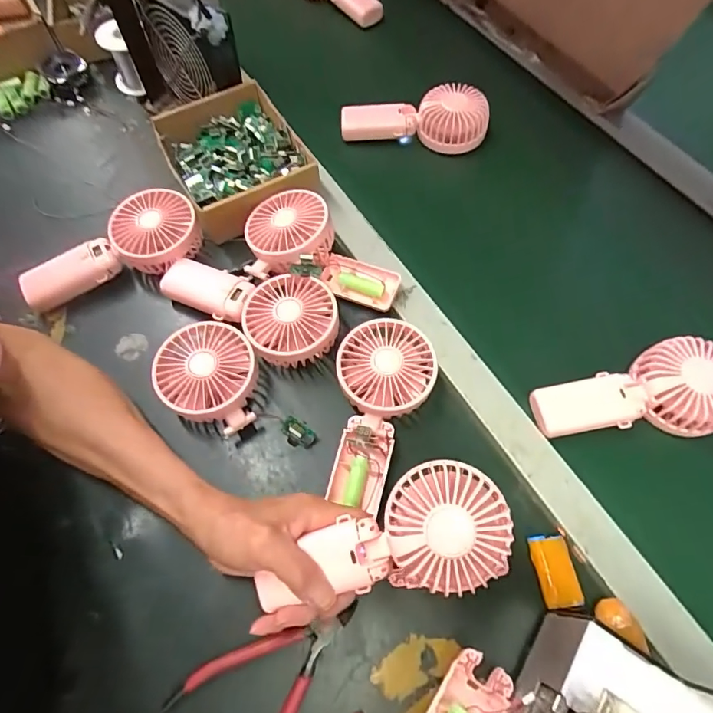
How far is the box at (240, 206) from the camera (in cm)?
52.5
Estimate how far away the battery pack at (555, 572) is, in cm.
36.0
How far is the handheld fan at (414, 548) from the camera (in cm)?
32.0
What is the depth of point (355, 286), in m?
0.47
